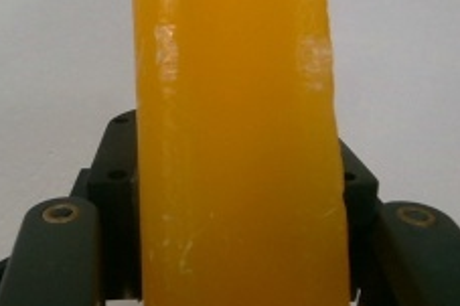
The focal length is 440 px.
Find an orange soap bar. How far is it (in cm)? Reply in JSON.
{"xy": [242, 213], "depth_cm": 7.3}
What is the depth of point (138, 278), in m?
0.09
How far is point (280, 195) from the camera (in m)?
0.07
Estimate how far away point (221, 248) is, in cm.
7.3
